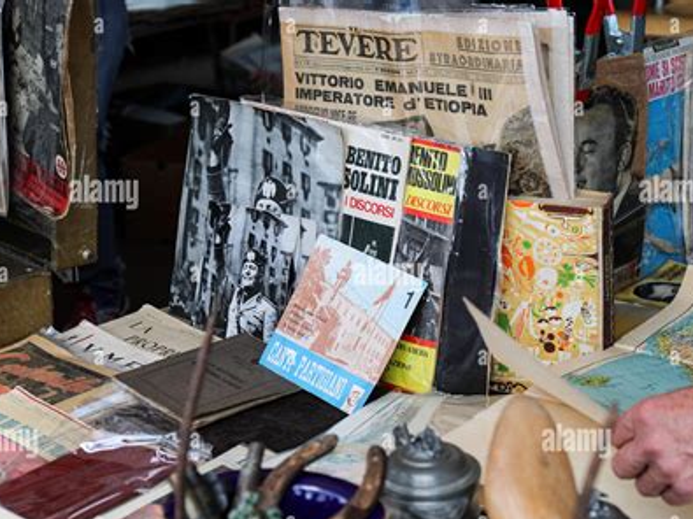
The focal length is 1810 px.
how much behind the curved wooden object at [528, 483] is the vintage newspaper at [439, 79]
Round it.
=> 0.6 m.
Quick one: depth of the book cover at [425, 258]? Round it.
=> 2.4 m.
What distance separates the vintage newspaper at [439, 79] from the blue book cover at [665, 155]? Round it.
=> 0.5 m.
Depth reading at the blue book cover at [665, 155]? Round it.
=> 2.8 m.
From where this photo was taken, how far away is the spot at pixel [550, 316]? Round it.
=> 2.4 m.
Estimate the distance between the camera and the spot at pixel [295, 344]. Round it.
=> 2.5 m.
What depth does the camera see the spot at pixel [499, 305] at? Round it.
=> 2.4 m.
